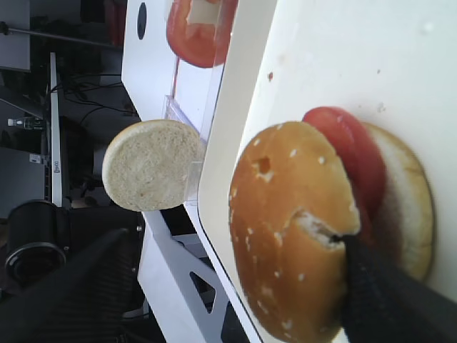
offset fingertips→the pale bottom bun seen at [407, 207], gripper frame, all three axes
(A) left: 0.067 metres; up: 0.009 metres; forward: 0.018 metres
(B) right: 0.067 metres; up: 0.009 metres; forward: 0.018 metres
(B) right: 0.067 metres; up: 0.009 metres; forward: 0.018 metres
